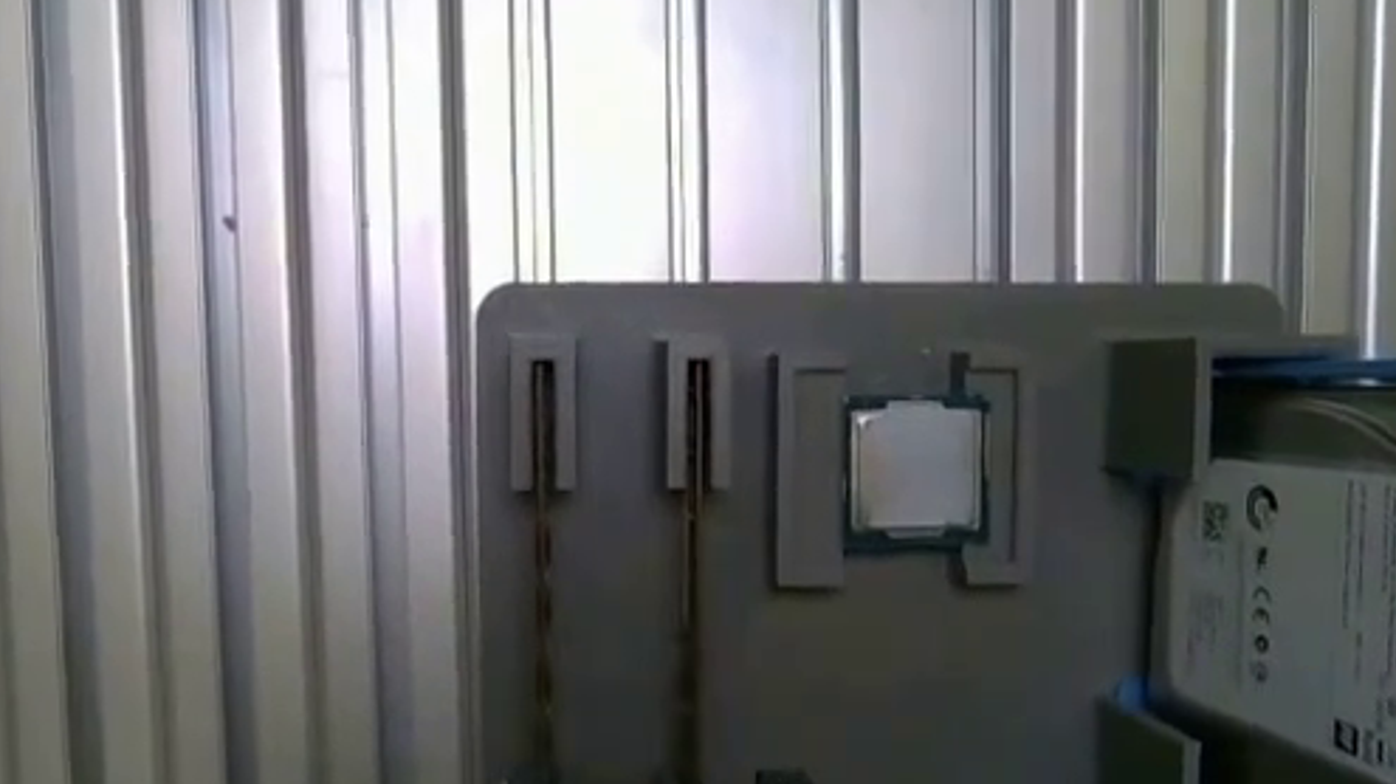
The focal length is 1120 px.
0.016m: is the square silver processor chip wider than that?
yes
